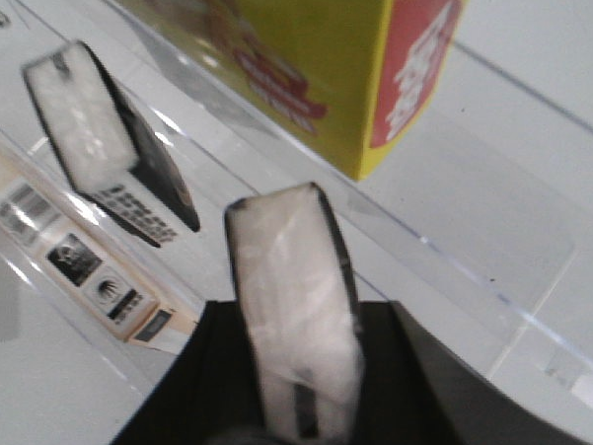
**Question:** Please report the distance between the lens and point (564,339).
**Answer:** ~28.0 centimeters

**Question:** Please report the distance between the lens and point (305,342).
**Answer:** ~8.9 centimeters

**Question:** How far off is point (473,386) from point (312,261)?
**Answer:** ~3.5 centimeters

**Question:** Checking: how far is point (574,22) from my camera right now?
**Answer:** ~34.2 centimeters

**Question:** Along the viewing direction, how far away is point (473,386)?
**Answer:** ~8.5 centimeters

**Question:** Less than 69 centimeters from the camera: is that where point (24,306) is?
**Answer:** Yes

